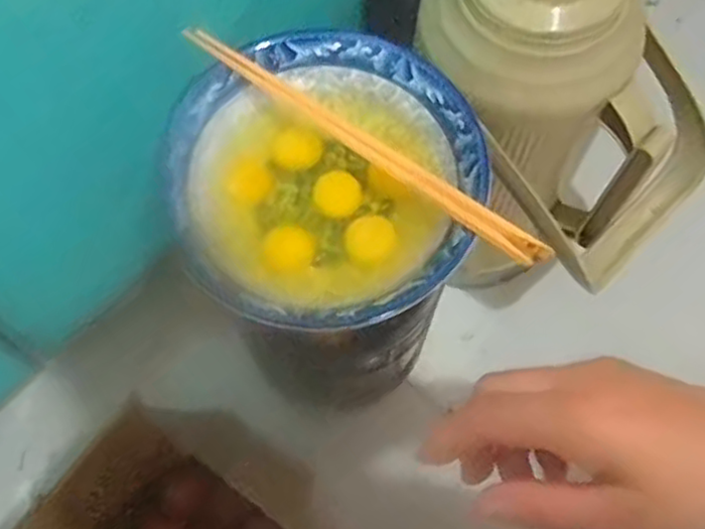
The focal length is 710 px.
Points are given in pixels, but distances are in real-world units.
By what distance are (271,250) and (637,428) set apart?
0.216 m

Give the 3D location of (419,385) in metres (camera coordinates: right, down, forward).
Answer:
(0.068, 0.123, 0.729)

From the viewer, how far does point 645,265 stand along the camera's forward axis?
0.813 metres

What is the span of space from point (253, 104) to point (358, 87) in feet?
0.213

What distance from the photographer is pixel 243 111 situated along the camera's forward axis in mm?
426

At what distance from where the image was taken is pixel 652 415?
0.280 metres

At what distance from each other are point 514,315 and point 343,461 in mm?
228

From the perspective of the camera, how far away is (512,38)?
0.436 metres

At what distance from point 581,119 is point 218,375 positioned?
1.366 ft

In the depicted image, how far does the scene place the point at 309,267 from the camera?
41.4 cm

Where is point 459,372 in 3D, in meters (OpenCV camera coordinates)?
(0.109, 0.111, 0.735)

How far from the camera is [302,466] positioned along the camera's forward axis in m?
0.709

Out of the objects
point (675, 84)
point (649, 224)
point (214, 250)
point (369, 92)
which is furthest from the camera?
point (649, 224)

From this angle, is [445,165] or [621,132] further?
[621,132]

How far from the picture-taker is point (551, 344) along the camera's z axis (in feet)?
2.451

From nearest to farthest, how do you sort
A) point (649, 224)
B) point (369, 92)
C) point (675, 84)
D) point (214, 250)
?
point (214, 250) < point (369, 92) < point (675, 84) < point (649, 224)

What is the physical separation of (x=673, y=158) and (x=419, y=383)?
32.0 centimetres

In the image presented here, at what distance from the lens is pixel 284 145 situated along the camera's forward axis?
43.8cm

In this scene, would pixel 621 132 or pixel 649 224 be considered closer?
pixel 621 132

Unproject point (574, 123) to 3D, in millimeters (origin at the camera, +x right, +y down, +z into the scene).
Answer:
(145, -92, 473)

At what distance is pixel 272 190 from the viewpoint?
433 mm

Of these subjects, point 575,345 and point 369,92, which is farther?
point 575,345

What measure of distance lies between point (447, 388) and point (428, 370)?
0.090 ft
